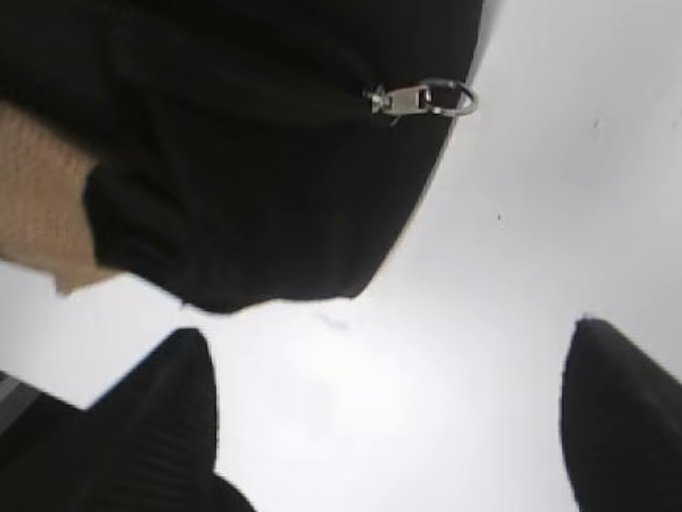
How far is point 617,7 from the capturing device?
306 mm

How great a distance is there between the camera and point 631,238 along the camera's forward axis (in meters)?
0.318

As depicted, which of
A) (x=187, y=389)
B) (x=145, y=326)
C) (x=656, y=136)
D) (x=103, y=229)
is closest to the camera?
(x=187, y=389)

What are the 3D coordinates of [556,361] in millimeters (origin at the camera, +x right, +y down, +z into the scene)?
(95, 47, 333)

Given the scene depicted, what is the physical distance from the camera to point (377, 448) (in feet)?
1.169

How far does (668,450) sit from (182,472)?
0.063 metres

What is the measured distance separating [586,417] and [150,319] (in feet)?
0.958

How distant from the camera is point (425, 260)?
338 millimetres

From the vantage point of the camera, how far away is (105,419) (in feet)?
0.303

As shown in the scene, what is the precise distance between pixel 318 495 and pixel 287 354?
0.226 feet

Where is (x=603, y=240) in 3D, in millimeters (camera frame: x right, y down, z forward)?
(112, -7, 321)

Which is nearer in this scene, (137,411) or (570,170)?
(137,411)

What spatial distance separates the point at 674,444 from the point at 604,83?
258mm

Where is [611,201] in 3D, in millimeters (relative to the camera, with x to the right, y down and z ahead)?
(115, -23, 318)

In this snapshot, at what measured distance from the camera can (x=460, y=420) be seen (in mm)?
346

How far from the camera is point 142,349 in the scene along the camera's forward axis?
0.374 m

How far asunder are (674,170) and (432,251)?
0.354 ft

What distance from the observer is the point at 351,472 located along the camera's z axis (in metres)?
0.361

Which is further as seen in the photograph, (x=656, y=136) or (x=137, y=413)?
(x=656, y=136)

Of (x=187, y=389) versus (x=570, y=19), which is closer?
(x=187, y=389)

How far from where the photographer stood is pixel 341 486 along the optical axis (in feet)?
1.190

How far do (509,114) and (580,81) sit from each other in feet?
0.104

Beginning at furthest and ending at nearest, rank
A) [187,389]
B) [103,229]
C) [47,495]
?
[103,229], [187,389], [47,495]
